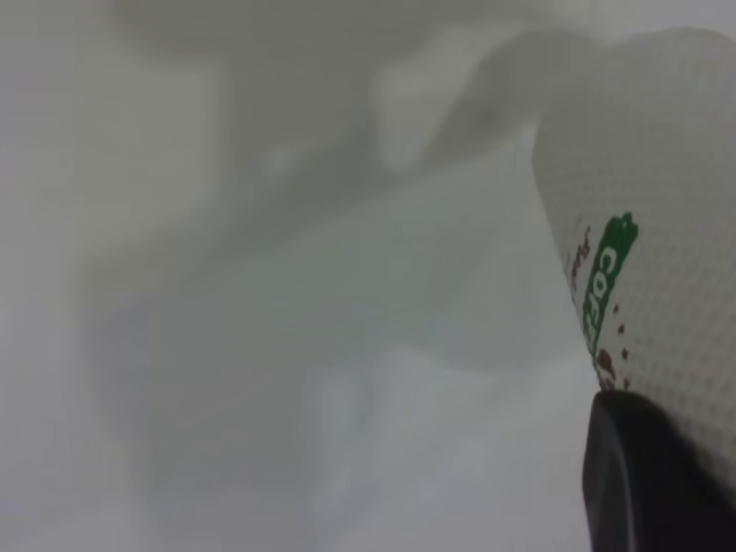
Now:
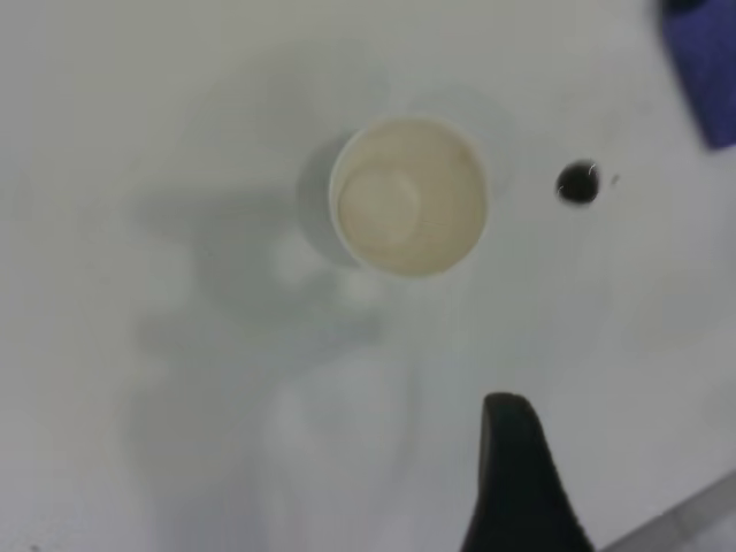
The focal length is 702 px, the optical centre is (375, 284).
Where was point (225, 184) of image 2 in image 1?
[181, 66]
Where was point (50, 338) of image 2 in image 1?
out of view
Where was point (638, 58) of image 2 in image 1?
out of view
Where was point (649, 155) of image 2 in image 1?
out of view
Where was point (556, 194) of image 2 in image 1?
out of view
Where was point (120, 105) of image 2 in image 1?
out of view
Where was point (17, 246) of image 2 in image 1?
out of view
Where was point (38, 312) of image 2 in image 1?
out of view
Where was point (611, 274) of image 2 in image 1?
out of view
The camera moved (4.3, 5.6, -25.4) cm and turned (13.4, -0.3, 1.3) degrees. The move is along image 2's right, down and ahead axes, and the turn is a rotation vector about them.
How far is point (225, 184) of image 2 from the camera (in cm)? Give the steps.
Same point in image 1: (181, 66)
Lens distortion: small
Corrected for the turn = (181, 66) rotated by (-13.4, 0.3, -1.3) degrees = (190, 241)
Shift in y = 241 - 184 = 57 px
Pixels from centre = 241 - 284 = -43 px
Depth = (focal length * move down - pixels from centre * move ahead) / shift = (702 * 5.6 - (-43) * (-25.4)) / 57 = (3931.2 - 1092.2) / 57 = 2839 / 57 = 49.8 cm
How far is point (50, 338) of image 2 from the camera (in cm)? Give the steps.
Same point in image 1: out of view, so can't triangulate
Depth by eye ~ 48.2 cm
